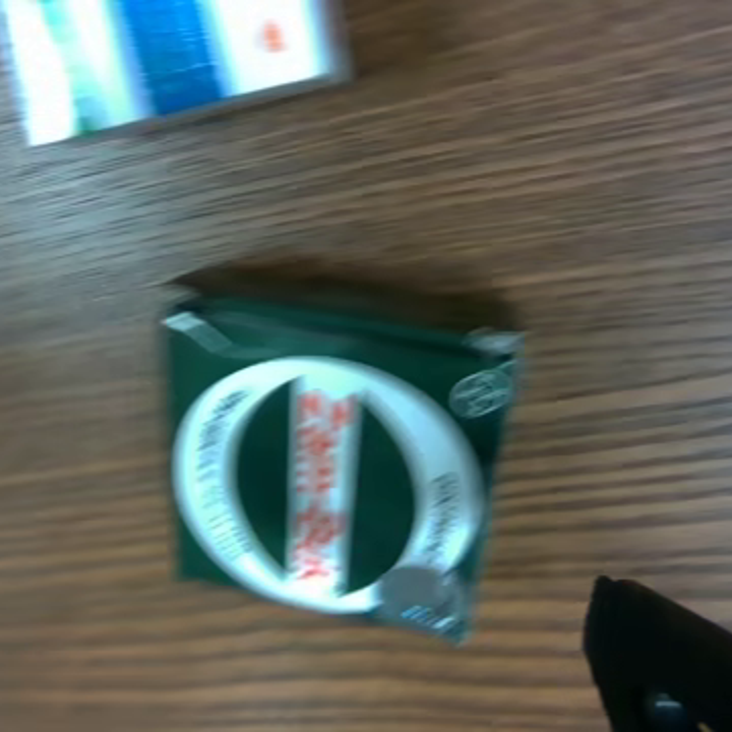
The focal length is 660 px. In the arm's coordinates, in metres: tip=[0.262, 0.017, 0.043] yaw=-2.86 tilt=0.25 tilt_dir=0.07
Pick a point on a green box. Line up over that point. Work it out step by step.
Green box: pixel (338, 472)
Going straight down, the gripper lands at: (328, 499)
Offset right in the picture ≈ 0.002 m
Offset up in the picture ≈ 0.006 m
Picture right, in the arm's axes = (cos(yaw), sin(yaw)) = (cos(-2.86), sin(-2.86)) = (-0.961, -0.278)
Picture up, in the arm's axes = (-sin(yaw), cos(yaw)) = (0.278, -0.961)
Move = offset right × picture right + offset up × picture up = 0.002 × (-0.961, -0.278) + 0.006 × (0.278, -0.961) = (0.000, -0.006) m
New position = tip + move = (0.262, 0.017) + (0.000, -0.006) = (0.262, 0.011) m
Length of the move = √(0.000² + (-0.006)²) = 0.006 m
Already lined up (within 0.02 m)? 0.006 < 0.02, so yes
